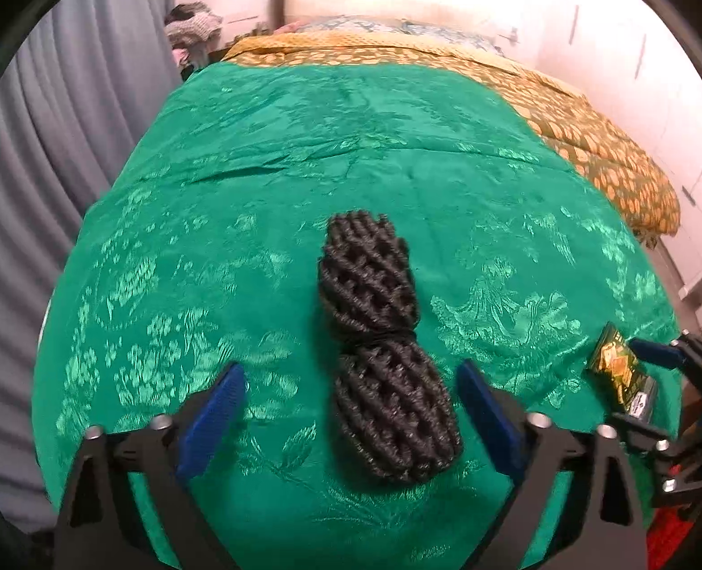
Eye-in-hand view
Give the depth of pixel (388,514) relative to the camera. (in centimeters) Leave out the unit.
9.3
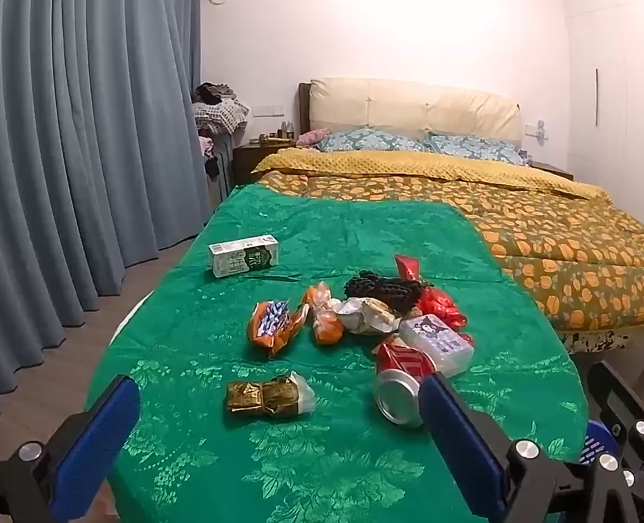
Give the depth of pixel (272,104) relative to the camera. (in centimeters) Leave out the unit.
255.6
